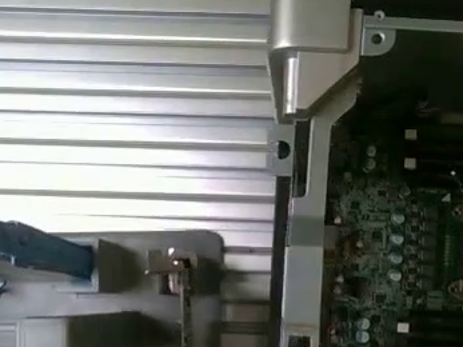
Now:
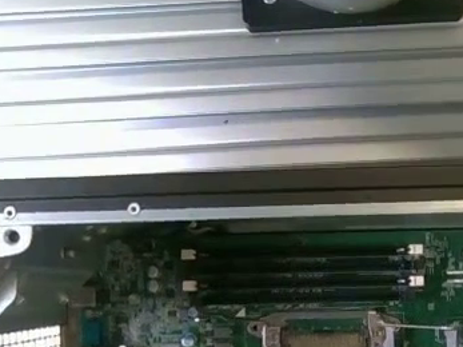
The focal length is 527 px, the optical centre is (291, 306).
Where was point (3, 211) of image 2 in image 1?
[373, 14]
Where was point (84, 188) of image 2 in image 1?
[449, 0]
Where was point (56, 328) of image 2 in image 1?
hidden
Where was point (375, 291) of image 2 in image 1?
out of view
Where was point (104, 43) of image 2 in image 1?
out of view
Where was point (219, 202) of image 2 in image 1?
out of view
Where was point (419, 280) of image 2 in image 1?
out of view
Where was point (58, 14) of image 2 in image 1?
out of view
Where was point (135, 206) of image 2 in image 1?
out of view
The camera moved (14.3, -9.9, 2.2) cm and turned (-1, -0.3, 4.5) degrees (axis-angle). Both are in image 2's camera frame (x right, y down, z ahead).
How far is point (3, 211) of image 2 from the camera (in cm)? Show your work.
Match in image 1: (373, 14)
Lens distortion: small
Corrected for the turn = (373, 14) rotated by (1, 0.3, -4.5) degrees = (353, -4)
Shift in x = 353 - 3 = 350 px
Pixels from centre = 353 - 291 = 62 px
Depth = (focal length * move right - pixels from centre * move ahead) / shift = (527 * 14.3 - 62 * 2.2) / 350 = (7536.1 - 136.4) / 350 = 7399.7 / 350 = 21.1 cm
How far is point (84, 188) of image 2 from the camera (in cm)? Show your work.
Match in image 1: (449, 0)
Lens distortion: too large to triangulate
Estimated depth: about 20.7 cm
